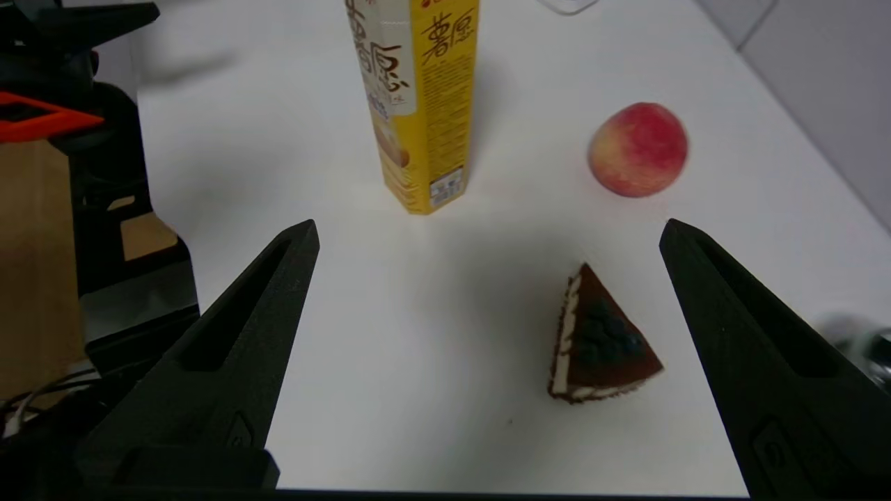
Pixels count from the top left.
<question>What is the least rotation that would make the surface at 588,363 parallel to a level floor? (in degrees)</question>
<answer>12 degrees</answer>
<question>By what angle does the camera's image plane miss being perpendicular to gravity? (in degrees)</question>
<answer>25 degrees</answer>
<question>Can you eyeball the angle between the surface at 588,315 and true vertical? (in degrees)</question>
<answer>76 degrees</answer>
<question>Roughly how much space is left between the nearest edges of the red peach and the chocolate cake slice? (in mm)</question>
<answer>91 mm</answer>
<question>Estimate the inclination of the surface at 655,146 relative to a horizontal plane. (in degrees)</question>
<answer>36 degrees</answer>
